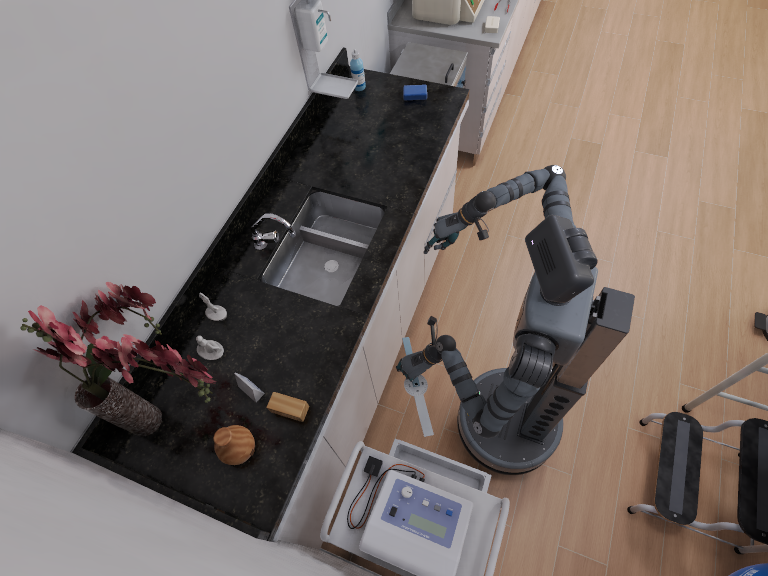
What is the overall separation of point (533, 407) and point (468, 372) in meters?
0.595

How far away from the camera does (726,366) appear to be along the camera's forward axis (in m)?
2.401

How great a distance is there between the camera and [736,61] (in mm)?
3497

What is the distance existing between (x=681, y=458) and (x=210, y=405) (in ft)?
6.139

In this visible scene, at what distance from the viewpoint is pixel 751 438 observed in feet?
6.179

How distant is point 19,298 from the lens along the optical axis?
1.059 metres

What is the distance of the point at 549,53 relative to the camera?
12.069 feet

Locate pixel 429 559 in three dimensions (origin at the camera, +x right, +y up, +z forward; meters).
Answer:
(0.116, -0.695, 1.254)

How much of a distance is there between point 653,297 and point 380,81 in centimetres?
179.9

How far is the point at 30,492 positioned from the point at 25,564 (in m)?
0.277

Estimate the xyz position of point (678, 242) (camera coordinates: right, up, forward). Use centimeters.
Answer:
(166.6, 25.7, 277.3)

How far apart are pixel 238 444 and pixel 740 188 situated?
316.6cm

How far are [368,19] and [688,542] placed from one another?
2702 millimetres

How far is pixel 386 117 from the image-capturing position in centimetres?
203.2

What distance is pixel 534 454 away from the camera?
6.707ft

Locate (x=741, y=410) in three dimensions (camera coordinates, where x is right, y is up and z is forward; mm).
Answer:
(1671, -572, 2291)

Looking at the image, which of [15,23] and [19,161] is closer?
[15,23]

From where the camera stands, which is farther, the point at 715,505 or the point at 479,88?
the point at 479,88

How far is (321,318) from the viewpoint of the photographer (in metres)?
1.581

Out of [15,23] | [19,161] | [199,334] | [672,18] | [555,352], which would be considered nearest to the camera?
[15,23]

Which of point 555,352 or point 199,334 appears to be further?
point 199,334

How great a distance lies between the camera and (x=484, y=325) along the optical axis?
8.517 feet

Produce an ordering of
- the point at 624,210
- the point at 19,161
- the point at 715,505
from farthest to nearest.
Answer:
1. the point at 624,210
2. the point at 715,505
3. the point at 19,161
